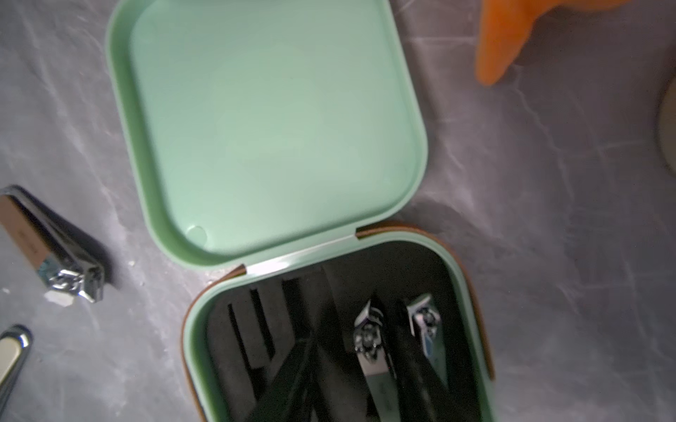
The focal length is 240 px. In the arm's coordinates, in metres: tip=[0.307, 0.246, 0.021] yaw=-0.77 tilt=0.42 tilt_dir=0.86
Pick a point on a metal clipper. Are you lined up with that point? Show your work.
Metal clipper: at (373, 351)
Going straight down, the gripper lands at: (344, 337)
Error right in the picture: about 0.011 m
Error up in the picture: about -0.001 m
Picture right, in the arm's axes = (cos(yaw), sin(yaw)) = (cos(-0.77), sin(-0.77)) = (0.718, -0.696)
Picture up, in the arm's axes = (-sin(yaw), cos(yaw)) = (0.696, 0.718)
Move = error right * picture right + error up * picture up = 0.011 * (0.718, -0.696) + (-0.001) * (0.696, 0.718) = (0.007, -0.008) m
New position = tip + move = (0.307, 0.246) + (0.007, -0.008) = (0.314, 0.238) m
Length of the move = sqrt(0.007^2 + (-0.008)^2) = 0.011 m
Lined up (within 0.02 m)? 0.011 < 0.02, so yes
